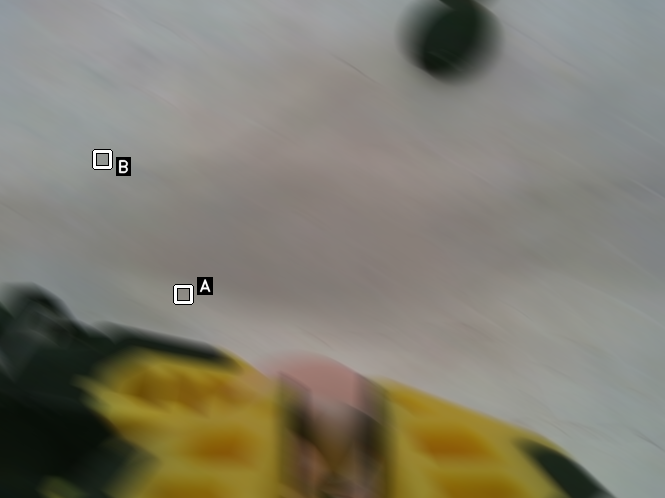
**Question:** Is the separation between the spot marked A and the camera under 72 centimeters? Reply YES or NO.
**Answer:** YES

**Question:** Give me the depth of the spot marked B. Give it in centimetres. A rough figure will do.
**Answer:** 37 centimeters

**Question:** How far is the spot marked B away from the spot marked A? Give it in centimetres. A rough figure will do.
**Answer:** 16 centimeters

